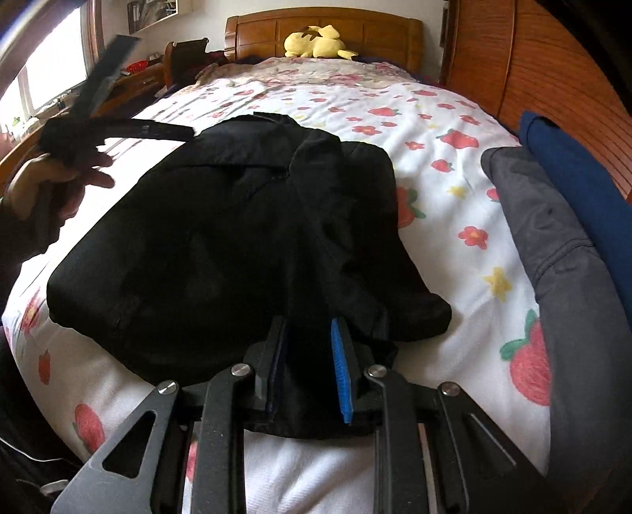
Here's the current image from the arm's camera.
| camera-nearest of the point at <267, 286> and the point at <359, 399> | the point at <359, 399> |
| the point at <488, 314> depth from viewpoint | 13.5 cm |
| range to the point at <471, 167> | 26.4 cm |
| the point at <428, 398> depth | 6.5 cm |
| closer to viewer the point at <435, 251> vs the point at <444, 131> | the point at <435, 251> |
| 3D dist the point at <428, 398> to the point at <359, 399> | 2.5 cm |
